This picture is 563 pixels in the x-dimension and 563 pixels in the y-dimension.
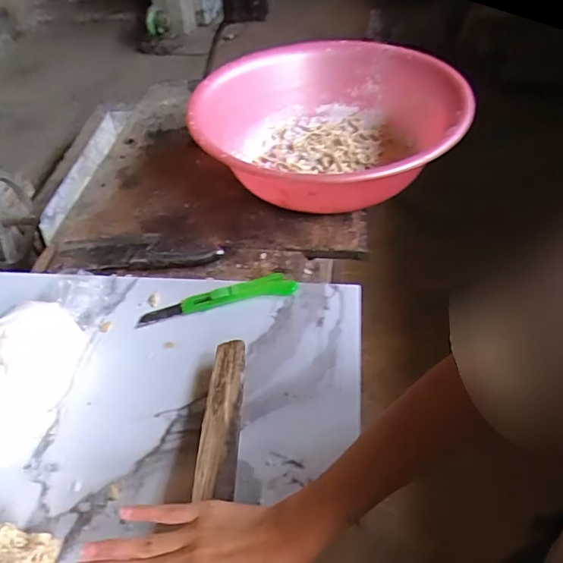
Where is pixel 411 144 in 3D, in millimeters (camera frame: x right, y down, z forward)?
(227, -238, 823)

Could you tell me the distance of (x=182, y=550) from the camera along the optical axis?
0.351m

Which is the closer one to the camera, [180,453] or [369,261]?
[180,453]

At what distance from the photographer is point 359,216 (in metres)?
0.690

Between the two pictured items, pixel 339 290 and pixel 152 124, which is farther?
pixel 152 124

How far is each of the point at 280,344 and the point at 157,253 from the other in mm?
226

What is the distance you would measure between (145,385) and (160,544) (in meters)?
0.191

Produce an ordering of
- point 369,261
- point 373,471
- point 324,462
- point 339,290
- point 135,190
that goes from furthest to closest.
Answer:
point 135,190 > point 369,261 > point 339,290 > point 324,462 > point 373,471

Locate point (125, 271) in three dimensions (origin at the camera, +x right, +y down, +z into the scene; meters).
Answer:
(-0.211, -0.014, 0.640)

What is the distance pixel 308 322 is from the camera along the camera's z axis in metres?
0.557

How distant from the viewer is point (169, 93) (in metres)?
0.986

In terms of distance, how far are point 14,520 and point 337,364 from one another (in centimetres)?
33.9

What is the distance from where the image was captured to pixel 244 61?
0.805 metres

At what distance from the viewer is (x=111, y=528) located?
42.2cm

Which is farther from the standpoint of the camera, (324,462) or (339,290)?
(339,290)

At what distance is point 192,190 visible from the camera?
2.538 feet

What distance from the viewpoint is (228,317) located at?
1.850 feet

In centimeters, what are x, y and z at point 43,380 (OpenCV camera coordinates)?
(-25.2, 10.5, 50.1)

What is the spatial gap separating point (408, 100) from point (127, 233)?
0.536 metres

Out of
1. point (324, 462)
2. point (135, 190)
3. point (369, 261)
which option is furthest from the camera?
point (135, 190)

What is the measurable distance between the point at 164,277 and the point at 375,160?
15.46 inches

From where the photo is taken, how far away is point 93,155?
2205mm

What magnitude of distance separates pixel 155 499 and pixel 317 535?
0.165m
